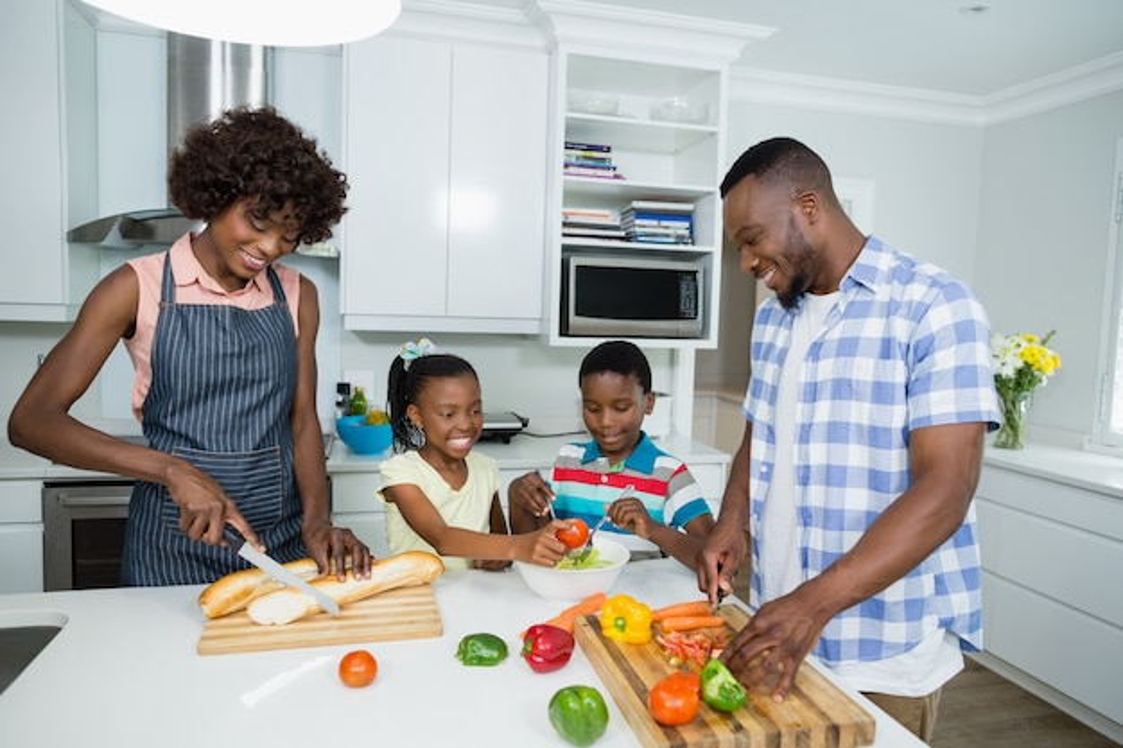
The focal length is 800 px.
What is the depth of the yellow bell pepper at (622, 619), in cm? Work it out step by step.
Opposite edges: (598, 619), (652, 619)
Physical span ~ 7.6 cm
Apparent span = 652 - 598 = 54 px
Depth = focal length * physical span / apparent span = 800 * 7.6 / 54 = 112.6 cm
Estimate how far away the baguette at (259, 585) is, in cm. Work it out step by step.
Opposite edges: (200, 610), (314, 562)
Physical span ~ 18.5 cm
Apparent span = sqrt((314 - 200)**2 + (610 - 562)**2) = 124 px
Depth = focal length * physical span / apparent span = 800 * 18.5 / 124 = 119.4 cm
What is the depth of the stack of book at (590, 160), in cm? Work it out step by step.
Opposite edges: (563, 168), (622, 174)
Physical span ~ 22.2 cm
Apparent span = sqrt((622 - 563)**2 + (174 - 168)**2) = 59 px
Depth = focal length * physical span / apparent span = 800 * 22.2 / 59 = 301.0 cm
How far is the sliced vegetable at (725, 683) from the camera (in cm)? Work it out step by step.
Opposite edges: (703, 666), (740, 708)
Physical span ~ 6.4 cm
Apparent span = sqrt((740 - 703)**2 + (708 - 666)**2) = 56 px
Depth = focal length * physical span / apparent span = 800 * 6.4 / 56 = 91.4 cm
